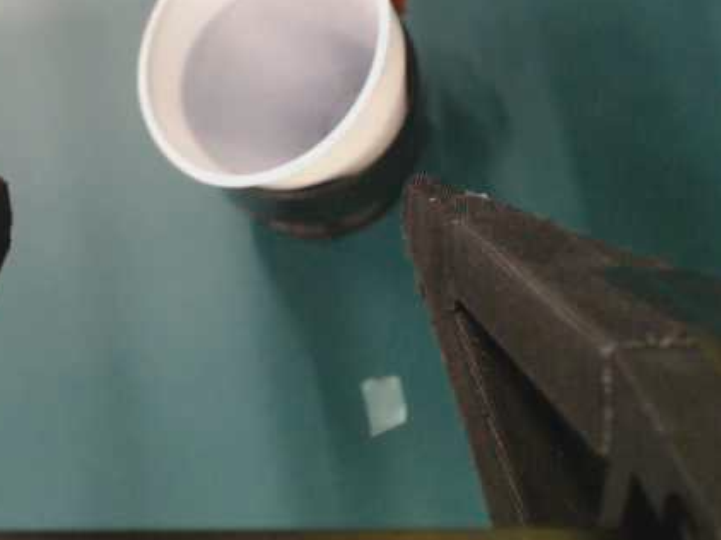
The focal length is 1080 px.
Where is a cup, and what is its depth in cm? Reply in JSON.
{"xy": [277, 98], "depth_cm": 35.8}
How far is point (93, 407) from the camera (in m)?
0.366
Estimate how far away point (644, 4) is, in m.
0.374
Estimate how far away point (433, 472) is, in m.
0.340
